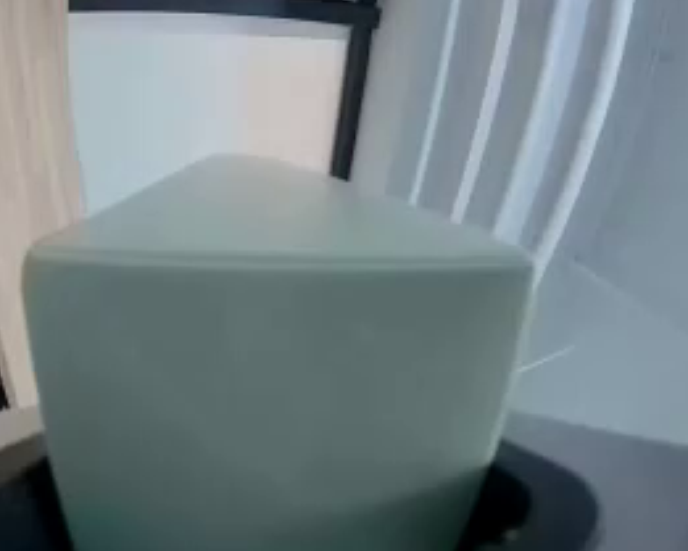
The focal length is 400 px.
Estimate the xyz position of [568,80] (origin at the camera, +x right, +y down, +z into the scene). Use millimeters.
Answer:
(603, -473, 930)

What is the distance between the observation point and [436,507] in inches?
3.20

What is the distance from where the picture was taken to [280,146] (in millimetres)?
1442

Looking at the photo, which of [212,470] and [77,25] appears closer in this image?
[212,470]

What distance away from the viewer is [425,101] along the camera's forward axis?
127.5 centimetres

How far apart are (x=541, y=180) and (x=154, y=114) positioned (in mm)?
1213

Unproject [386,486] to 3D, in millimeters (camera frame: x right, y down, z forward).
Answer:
(9, 40, 75)

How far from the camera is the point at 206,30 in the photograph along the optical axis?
1.07m

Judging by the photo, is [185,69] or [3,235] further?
[185,69]

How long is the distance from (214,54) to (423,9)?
68.8cm

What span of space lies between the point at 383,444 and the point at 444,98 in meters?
1.41

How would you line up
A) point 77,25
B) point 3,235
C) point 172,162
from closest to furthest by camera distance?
point 3,235 < point 77,25 < point 172,162

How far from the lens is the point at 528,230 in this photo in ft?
3.74

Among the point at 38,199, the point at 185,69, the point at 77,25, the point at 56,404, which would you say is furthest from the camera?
the point at 185,69

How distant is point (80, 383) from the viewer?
5.5 cm

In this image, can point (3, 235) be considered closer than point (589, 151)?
Yes

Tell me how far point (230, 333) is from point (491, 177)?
4.260 feet

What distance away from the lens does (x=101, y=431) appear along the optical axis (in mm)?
59

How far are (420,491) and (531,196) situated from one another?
1.19m

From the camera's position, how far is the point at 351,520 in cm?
7.7

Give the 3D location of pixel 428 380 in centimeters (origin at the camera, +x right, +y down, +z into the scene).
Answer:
(1.4, 1.8, 6.8)

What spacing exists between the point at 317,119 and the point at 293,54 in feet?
0.90

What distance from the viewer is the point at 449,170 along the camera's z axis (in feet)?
4.65
